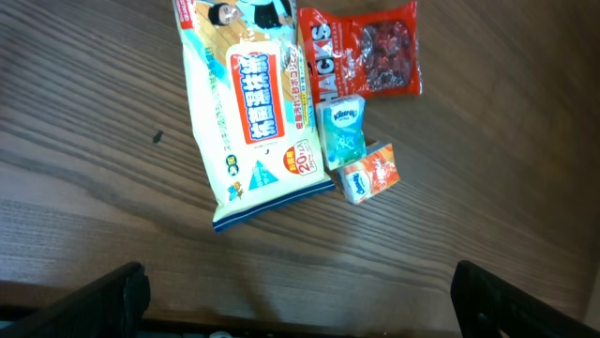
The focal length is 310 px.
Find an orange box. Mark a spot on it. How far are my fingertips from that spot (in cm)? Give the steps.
Where the fingertips would meet: pixel (297, 277), depth ≈ 9.5 cm
Orange box: pixel (367, 176), depth ≈ 35.5 cm
Forward = object depth - fingertip depth = 35.5 - 9.5 = 26.0 cm
Right of the fingertips ≈ 7.9 cm
Down from the fingertips ≈ -2.6 cm
Straight-line distance = √(forward² + right² + down²) = √(26.0² + 7.9² + (-2.6)²) = 27.3 cm
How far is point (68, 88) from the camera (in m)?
0.25
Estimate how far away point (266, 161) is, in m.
0.30
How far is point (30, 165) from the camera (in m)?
0.24
